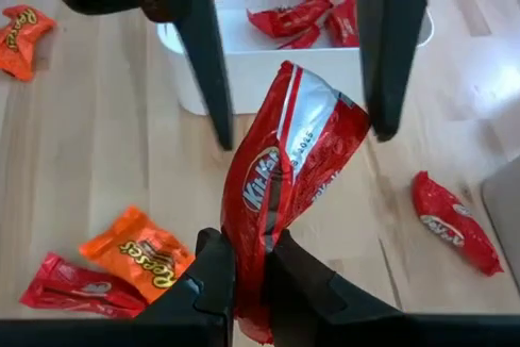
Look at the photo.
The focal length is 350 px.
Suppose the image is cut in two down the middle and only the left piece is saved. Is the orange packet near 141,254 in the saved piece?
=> yes
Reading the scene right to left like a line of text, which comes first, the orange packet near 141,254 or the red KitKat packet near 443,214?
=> the red KitKat packet
